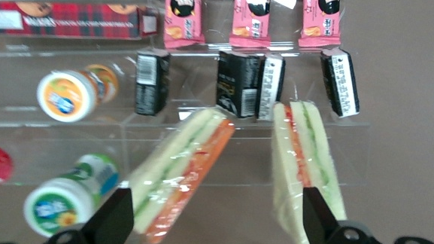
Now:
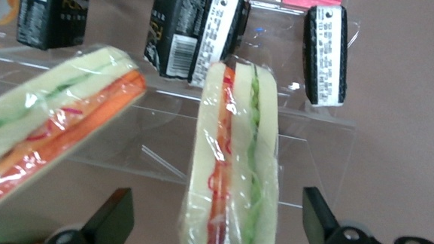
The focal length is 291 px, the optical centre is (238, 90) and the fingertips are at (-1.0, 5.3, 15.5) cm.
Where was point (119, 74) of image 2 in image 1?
[218, 123]
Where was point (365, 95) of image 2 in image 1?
[368, 95]
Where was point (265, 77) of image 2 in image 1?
[310, 108]
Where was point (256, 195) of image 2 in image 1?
[326, 179]
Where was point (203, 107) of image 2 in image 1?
[279, 134]
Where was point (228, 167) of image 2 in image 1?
[305, 166]
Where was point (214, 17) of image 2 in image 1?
[268, 74]
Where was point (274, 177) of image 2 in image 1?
[332, 166]
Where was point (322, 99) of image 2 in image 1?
[345, 112]
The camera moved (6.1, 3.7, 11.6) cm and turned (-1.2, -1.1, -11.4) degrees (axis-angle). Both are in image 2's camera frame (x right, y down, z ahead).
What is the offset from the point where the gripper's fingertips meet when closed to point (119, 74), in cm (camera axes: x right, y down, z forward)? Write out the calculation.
Match in image 1: (218, 123)
Lens distortion: small
Corrected for the turn = (218, 123) rotated by (1.2, 1.1, 11.4) degrees = (218, 113)
Shift in x = 218 − 119 = 99 px
Pixels from centre = 218 − 238 = -20 px
Depth = (focal length × move right − pixels from centre × move ahead) / shift = (291 × 6.1 − (-20) × 11.6) / 99 = (1775.1 − (-232)) / 99 = 2007.1 / 99 = 20.3 cm
Right of the camera = (x − centre x) × depth / focal length = (119 − 238) × 20.3 / 291 = -8.3 cm
Down from the camera = (y − centre y) × depth / focal length = (74 − 90) × 20.3 / 291 = -1.1 cm
From the fingertips = (right, down, depth) − fingertips = (-8.3, -1.1, 20.3) − (-1.0, 5.3, 15.5) = (-7.3, -6.4, 4.8) cm
Between the fingers? no
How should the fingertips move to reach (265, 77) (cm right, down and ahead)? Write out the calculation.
Match in image 1: (310, 108)
Lens distortion: small
Corrected for the turn = (310, 108) rotated by (1.2, 1.1, 11.4) degrees = (311, 116)
Shift in x = 311 − 265 = 46 px
Pixels from centre = 311 − 238 = 73 px
Depth = (focal length × move right − pixels from centre × move ahead) / shift = (291 × 6.1 − 73 × 11.6) / 46 = (1775.1 − 846.8) / 46 = 928.3 / 46 = 20.2 cm
Right of the camera = (x − centre x) × depth / focal length = (265 − 238) × 20.2 / 291 = 1.9 cm
Down from the camera = (y − centre y) × depth / focal length = (77 − 90) × 20.2 / 291 = -0.9 cm
From the fingertips = (right, down, depth) − fingertips = (1.9, -0.9, 20.2) − (-1.0, 5.3, 15.5) = (2.9, -6.2, 4.7) cm
Between the fingers? no
